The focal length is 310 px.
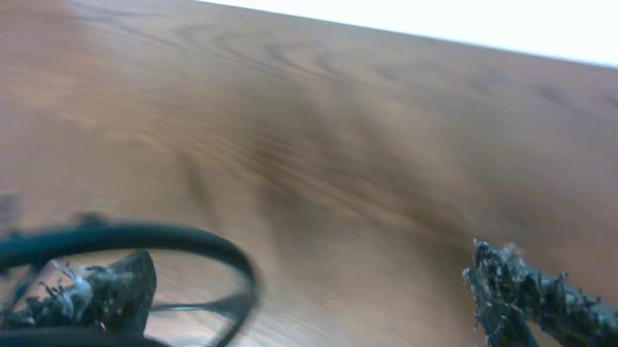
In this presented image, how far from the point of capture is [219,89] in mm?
524

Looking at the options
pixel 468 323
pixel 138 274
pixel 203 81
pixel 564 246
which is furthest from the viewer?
pixel 203 81

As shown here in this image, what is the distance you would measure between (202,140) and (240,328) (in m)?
0.27

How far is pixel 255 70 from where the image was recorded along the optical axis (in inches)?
21.14

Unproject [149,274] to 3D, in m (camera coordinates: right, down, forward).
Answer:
(-0.046, 0.030, 0.092)

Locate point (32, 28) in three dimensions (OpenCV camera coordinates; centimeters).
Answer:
(-59.5, -31.3, 67.6)

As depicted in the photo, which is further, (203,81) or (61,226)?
(203,81)

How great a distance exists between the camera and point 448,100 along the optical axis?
1.524 feet

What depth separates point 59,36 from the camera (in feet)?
2.13

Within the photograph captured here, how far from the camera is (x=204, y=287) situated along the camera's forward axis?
36.6cm

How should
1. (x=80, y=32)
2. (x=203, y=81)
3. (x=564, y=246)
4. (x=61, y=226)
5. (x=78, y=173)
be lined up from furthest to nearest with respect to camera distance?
(x=80, y=32) > (x=203, y=81) > (x=78, y=173) > (x=61, y=226) > (x=564, y=246)

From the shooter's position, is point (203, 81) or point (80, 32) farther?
point (80, 32)

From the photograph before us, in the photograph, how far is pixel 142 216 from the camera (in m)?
0.42

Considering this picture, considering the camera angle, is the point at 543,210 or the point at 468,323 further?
the point at 543,210

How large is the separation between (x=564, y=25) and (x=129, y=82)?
2.292 ft

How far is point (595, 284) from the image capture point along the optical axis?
32.6 centimetres

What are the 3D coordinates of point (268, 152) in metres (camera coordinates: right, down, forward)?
(-0.053, -0.028, 0.450)

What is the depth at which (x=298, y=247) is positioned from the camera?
37.8 cm

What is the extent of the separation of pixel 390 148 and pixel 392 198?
7.5cm

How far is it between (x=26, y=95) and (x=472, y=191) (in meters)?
0.76

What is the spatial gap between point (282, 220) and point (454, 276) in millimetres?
208

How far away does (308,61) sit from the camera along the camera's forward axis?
53.6cm

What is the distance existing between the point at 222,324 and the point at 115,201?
0.771 feet
